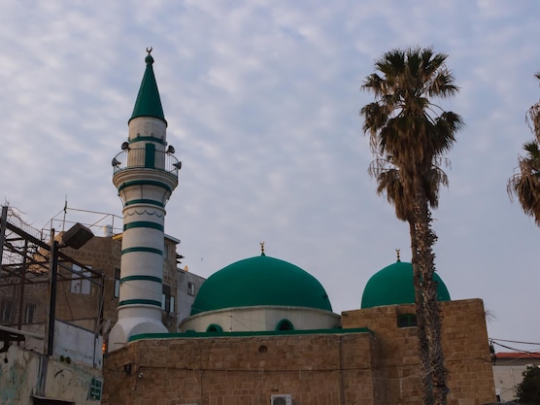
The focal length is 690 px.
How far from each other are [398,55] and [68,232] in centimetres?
902

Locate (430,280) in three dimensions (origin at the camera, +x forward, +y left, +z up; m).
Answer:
(14.95, -3.49, -1.69)

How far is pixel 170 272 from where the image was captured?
3248 cm

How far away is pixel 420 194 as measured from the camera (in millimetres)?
15828

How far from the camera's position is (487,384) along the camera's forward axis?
20816 millimetres

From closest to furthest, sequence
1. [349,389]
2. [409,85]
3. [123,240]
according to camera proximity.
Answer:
[409,85] < [349,389] < [123,240]

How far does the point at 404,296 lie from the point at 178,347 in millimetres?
8084

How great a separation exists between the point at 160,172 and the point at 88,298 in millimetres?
6917

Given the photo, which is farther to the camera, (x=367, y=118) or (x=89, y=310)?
(x=89, y=310)

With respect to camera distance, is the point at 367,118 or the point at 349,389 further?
the point at 349,389

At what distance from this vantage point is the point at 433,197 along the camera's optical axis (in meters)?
17.8

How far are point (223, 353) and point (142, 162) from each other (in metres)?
8.23

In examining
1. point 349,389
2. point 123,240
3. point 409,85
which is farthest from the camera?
point 123,240

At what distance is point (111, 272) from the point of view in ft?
97.6

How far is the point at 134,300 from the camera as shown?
23975 millimetres

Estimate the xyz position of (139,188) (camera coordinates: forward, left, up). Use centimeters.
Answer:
(2535, 478, 50)

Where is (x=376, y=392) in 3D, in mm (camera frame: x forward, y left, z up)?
(20598, -3176, -5684)

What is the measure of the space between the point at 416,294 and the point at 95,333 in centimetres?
815

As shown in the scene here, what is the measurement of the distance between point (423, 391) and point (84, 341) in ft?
27.0

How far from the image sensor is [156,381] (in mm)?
20862

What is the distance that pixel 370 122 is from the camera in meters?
17.2

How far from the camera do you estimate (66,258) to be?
16774 millimetres
